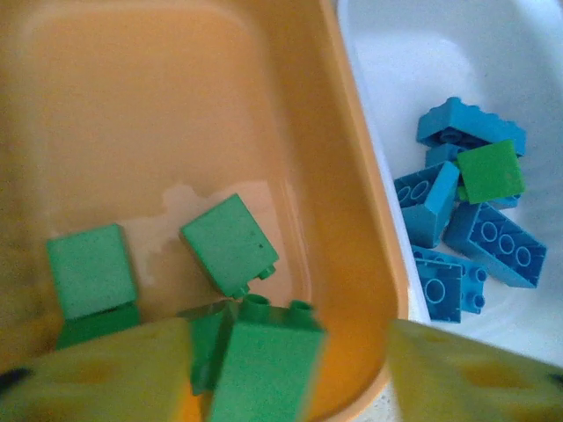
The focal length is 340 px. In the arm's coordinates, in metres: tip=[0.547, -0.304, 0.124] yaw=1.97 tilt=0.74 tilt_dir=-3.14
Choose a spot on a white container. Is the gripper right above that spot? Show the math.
White container: pixel (396, 53)
Where the gripper would land: (286, 336)
Error right in the image ≈ 0.110 m
Error up in the image ≈ 0.172 m
Image right, in the arm's axes = (cos(yaw), sin(yaw)) = (cos(1.97), sin(1.97)) = (-0.389, 0.921)
Image up, in the arm's axes = (-sin(yaw), cos(yaw)) = (-0.921, -0.389)
Move = error right · image right + error up · image up = 0.110 · (-0.389, 0.921) + 0.172 · (-0.921, -0.389) = (-0.201, 0.034) m
Target = tip + move = (0.547, -0.304) + (-0.201, 0.034) = (0.346, -0.270) m
Length of the move = √((-0.201)² + 0.034²) = 0.204 m
Lined up (within 0.02 m)? 0.204 ≥ 0.02, so no
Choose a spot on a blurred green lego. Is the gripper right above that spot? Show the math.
Blurred green lego: pixel (265, 360)
Where the gripper would land: (286, 336)
Error right in the image ≈ -0.006 m
Error up in the image ≈ -0.005 m
Image right, in the arm's axes = (cos(yaw), sin(yaw)) = (cos(1.97), sin(1.97)) = (-0.389, 0.921)
Image up, in the arm's axes = (-sin(yaw), cos(yaw)) = (-0.921, -0.389)
Move = error right · image right + error up · image up = -0.006 · (-0.389, 0.921) + (-0.005) · (-0.921, -0.389) = (0.007, -0.004) m
Target = tip + move = (0.547, -0.304) + (0.007, -0.004) = (0.554, -0.308) m
Length of the move = √(0.007² + (-0.004)²) = 0.008 m
Lined up (within 0.02 m)? 0.008 < 0.02, so yes
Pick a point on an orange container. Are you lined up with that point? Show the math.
Orange container: pixel (369, 221)
Where the gripper would land: (286, 336)
Error right in the image ≈ 0.053 m
Error up in the image ≈ 0.042 m
Image right, in the arm's axes = (cos(yaw), sin(yaw)) = (cos(1.97), sin(1.97)) = (-0.389, 0.921)
Image up, in the arm's axes = (-sin(yaw), cos(yaw)) = (-0.921, -0.389)
Move = error right · image right + error up · image up = 0.053 · (-0.389, 0.921) + 0.042 · (-0.921, -0.389) = (-0.059, 0.032) m
Target = tip + move = (0.547, -0.304) + (-0.059, 0.032) = (0.488, -0.272) m
Length of the move = √((-0.059)² + 0.032²) = 0.067 m
Lined up (within 0.02 m)? 0.067 ≥ 0.02, so no
